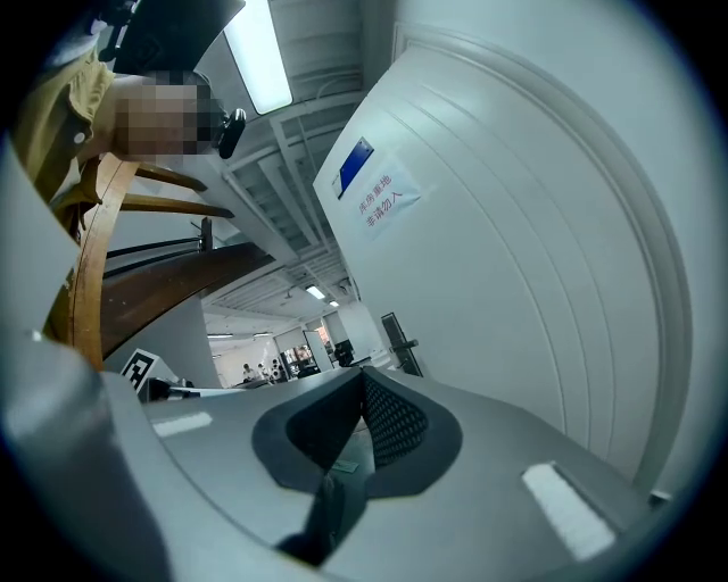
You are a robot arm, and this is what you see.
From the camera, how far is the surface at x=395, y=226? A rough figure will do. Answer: Roughly 58 cm from the viewpoint.
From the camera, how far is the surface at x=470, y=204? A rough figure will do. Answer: Roughly 39 cm from the viewpoint.
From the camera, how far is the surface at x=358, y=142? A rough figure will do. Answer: Roughly 62 cm from the viewpoint.
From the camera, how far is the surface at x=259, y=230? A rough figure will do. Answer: Roughly 150 cm from the viewpoint.
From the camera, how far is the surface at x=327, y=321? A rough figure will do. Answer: Roughly 352 cm from the viewpoint.
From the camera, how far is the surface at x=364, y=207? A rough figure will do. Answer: Roughly 67 cm from the viewpoint.
